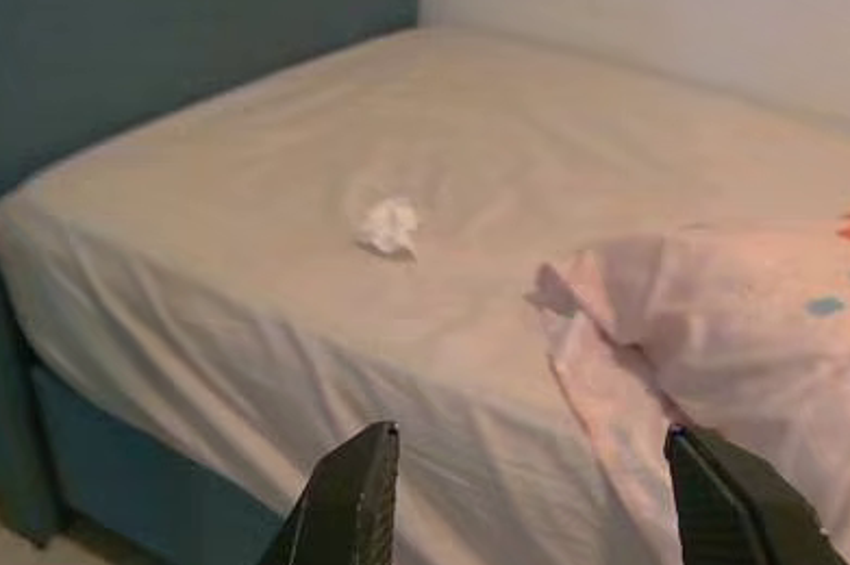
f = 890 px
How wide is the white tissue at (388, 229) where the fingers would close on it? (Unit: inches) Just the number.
2.0
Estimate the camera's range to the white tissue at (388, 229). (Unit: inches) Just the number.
31.5
